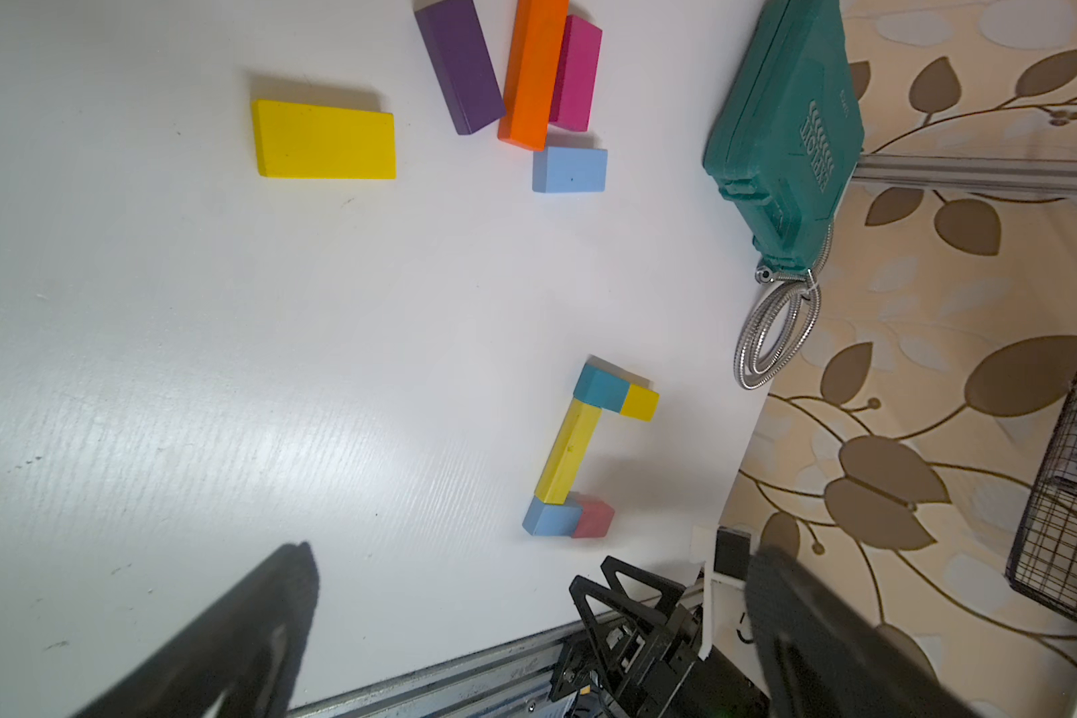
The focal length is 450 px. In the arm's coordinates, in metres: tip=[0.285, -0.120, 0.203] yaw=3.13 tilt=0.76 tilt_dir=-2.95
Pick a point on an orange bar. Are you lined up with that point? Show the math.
Orange bar: at (535, 56)
Spot straight below the gripper: (277, 327)
Gap right in the image ≈ 0.156 m
Gap up in the image ≈ 0.127 m
Image right, in the arm's axes = (cos(yaw), sin(yaw)) = (cos(3.13), sin(3.13)) = (-1.000, 0.012)
Image up, in the arm's axes = (-sin(yaw), cos(yaw)) = (-0.012, -1.000)
Move = gap right · image right + gap up · image up = 0.156 · (-1.000, 0.012) + 0.127 · (-0.012, -1.000) = (-0.158, -0.125) m
New position = tip + move = (0.285, -0.120) + (-0.158, -0.125) = (0.127, -0.245) m
Distance to move = √((-0.158)² + (-0.125)²) = 0.201 m
Lined up (within 0.02 m)? 0.201 ≥ 0.02, so no
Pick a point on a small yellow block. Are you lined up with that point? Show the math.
Small yellow block: at (641, 402)
Spot straight below the gripper: (277, 327)
Gap right in the image ≈ 0.296 m
Gap up in the image ≈ -0.144 m
Image right, in the arm's axes = (cos(yaw), sin(yaw)) = (cos(3.13), sin(3.13)) = (-1.000, 0.012)
Image up, in the arm's axes = (-sin(yaw), cos(yaw)) = (-0.012, -1.000)
Move = gap right · image right + gap up · image up = 0.296 · (-1.000, 0.012) + (-0.144) · (-0.012, -1.000) = (-0.294, 0.148) m
New position = tip + move = (0.285, -0.120) + (-0.294, 0.148) = (-0.009, 0.028) m
Distance to move = √((-0.294)² + 0.148²) = 0.329 m
Lined up (within 0.02 m)? 0.329 ≥ 0.02, so no
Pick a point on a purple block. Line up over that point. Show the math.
Purple block: at (460, 62)
Spot straight below the gripper: (277, 327)
Gap right in the image ≈ 0.105 m
Gap up in the image ≈ 0.119 m
Image right, in the arm's axes = (cos(yaw), sin(yaw)) = (cos(3.13), sin(3.13)) = (-1.000, 0.012)
Image up, in the arm's axes = (-sin(yaw), cos(yaw)) = (-0.012, -1.000)
Move = gap right · image right + gap up · image up = 0.105 · (-1.000, 0.012) + 0.119 · (-0.012, -1.000) = (-0.106, -0.118) m
New position = tip + move = (0.285, -0.120) + (-0.106, -0.118) = (0.179, -0.238) m
Distance to move = √((-0.106)² + (-0.118)²) = 0.159 m
Lined up before the move (within 0.02 m)? 0.159 ≥ 0.02, so no
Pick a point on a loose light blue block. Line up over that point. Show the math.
Loose light blue block: at (569, 169)
Spot straight below the gripper: (277, 327)
Gap right in the image ≈ 0.187 m
Gap up in the image ≈ 0.065 m
Image right, in the arm's axes = (cos(yaw), sin(yaw)) = (cos(3.13), sin(3.13)) = (-1.000, 0.012)
Image up, in the arm's axes = (-sin(yaw), cos(yaw)) = (-0.012, -1.000)
Move = gap right · image right + gap up · image up = 0.187 · (-1.000, 0.012) + 0.065 · (-0.012, -1.000) = (-0.188, -0.063) m
New position = tip + move = (0.285, -0.120) + (-0.188, -0.063) = (0.097, -0.183) m
Distance to move = √((-0.188)² + (-0.063)²) = 0.198 m
Lined up before the move (within 0.02 m)? 0.198 ≥ 0.02, so no
